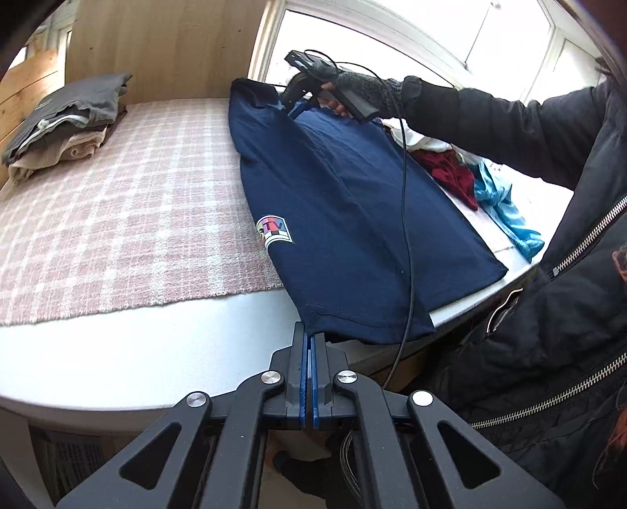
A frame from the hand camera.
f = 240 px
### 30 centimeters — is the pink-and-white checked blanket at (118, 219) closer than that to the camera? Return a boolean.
True

